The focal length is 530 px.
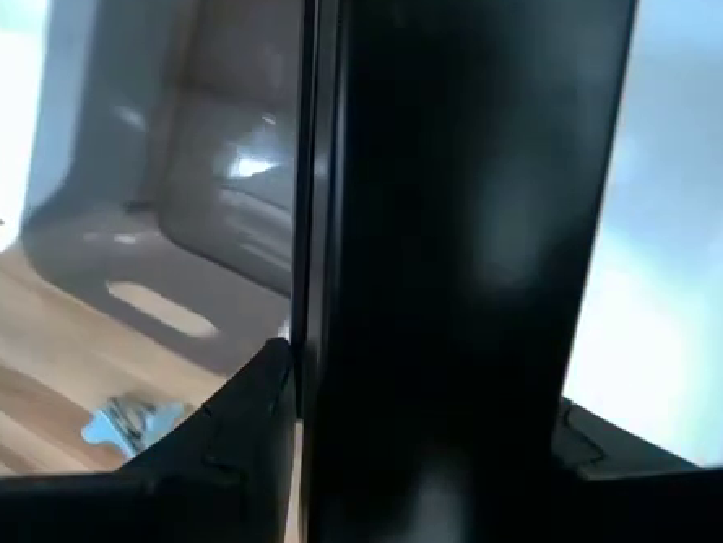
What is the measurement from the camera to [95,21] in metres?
0.23

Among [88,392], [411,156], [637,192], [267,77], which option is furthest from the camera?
[88,392]

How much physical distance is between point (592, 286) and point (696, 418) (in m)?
0.07

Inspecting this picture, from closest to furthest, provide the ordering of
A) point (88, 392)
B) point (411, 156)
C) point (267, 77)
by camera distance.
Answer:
point (411, 156)
point (267, 77)
point (88, 392)

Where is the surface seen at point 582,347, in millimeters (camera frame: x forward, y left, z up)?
(229, -93, -32)

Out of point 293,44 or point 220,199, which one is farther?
point 220,199

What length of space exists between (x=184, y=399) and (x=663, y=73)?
292mm

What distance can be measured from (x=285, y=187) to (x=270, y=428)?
209 mm

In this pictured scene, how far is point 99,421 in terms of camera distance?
0.997 feet

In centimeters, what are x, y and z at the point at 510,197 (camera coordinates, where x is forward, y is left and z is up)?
(5.6, -1.6, 0.8)

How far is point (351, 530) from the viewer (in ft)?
0.22

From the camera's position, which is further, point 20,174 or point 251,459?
point 20,174

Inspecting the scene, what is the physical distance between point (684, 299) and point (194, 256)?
23.8 centimetres

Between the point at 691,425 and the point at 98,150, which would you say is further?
the point at 98,150

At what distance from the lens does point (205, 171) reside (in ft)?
0.93

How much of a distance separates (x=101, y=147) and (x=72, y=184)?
24mm

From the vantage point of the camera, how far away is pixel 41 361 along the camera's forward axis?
0.35m

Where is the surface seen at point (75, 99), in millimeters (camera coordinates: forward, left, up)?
(231, 132, 79)

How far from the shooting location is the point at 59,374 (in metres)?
0.35

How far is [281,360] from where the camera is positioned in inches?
3.63

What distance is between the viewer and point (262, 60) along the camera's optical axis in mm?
261

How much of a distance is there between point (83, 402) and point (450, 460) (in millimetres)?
353

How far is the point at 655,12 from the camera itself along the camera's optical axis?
0.662ft
